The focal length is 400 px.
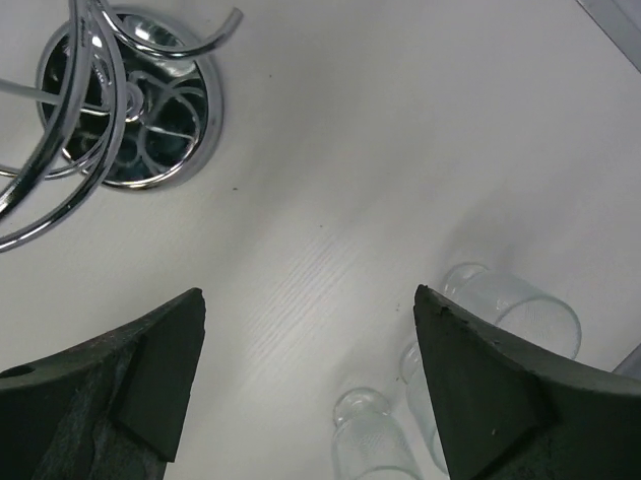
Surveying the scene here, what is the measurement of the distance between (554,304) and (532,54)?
21.9cm

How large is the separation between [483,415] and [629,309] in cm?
40.7

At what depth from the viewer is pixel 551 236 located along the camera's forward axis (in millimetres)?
373

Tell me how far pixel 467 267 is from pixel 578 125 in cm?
16.1

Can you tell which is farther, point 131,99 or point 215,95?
point 215,95

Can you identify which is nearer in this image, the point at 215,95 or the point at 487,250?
the point at 215,95

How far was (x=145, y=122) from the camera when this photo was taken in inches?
12.44

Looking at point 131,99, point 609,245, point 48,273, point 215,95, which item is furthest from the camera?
point 609,245

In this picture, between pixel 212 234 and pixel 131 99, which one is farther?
pixel 212 234

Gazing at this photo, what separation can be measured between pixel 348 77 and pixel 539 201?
208mm

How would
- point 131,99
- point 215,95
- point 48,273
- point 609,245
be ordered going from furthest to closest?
point 609,245, point 48,273, point 215,95, point 131,99

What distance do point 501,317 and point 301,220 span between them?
18.0cm

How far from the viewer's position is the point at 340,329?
0.38 metres

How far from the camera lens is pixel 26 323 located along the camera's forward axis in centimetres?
36.2

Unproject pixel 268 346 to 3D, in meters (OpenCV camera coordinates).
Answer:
(-0.049, 0.102, 0.379)

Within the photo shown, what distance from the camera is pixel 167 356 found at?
10.9 centimetres

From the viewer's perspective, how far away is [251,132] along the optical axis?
1.122ft

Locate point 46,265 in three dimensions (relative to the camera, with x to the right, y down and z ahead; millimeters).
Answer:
(-246, 23, 353)

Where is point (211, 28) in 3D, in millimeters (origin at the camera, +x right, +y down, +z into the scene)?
(-89, -174, 326)

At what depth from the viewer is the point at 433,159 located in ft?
1.16

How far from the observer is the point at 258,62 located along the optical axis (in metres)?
0.33

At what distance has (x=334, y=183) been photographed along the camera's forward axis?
1.160 ft

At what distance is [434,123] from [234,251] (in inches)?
8.29
